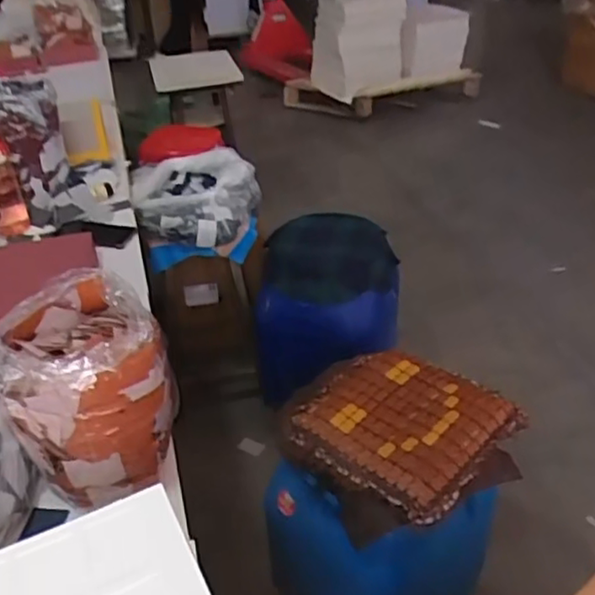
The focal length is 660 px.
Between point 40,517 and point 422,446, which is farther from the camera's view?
point 422,446

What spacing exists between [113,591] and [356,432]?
1.921ft

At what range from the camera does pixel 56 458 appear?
769 millimetres

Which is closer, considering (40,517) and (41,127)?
(40,517)

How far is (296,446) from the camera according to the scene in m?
1.101

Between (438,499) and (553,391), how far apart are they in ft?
4.369

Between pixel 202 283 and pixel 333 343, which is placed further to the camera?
pixel 202 283

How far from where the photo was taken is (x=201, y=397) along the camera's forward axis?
191.4 centimetres

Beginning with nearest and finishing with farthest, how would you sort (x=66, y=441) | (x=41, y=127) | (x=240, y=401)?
1. (x=66, y=441)
2. (x=41, y=127)
3. (x=240, y=401)

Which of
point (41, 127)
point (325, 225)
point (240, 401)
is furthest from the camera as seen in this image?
point (240, 401)

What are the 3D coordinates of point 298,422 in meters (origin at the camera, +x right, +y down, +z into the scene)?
(0.001, 0.208, 1.109)

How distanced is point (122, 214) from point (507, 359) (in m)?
1.398

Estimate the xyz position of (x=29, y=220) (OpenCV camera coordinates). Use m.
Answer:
(-0.609, -0.176, 1.486)

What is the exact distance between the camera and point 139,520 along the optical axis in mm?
608

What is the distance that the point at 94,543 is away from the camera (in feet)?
1.927

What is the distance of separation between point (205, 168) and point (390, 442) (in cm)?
96.6

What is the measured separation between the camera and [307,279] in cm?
153.0

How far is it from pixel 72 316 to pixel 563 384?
5.771 ft

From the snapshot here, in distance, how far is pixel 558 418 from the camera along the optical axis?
81.67 inches

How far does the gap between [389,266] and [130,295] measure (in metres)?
0.877

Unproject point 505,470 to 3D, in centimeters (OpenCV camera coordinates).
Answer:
(33.4, 27.9, 107.8)

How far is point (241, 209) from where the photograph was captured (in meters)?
1.649

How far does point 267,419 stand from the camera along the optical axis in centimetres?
186.0
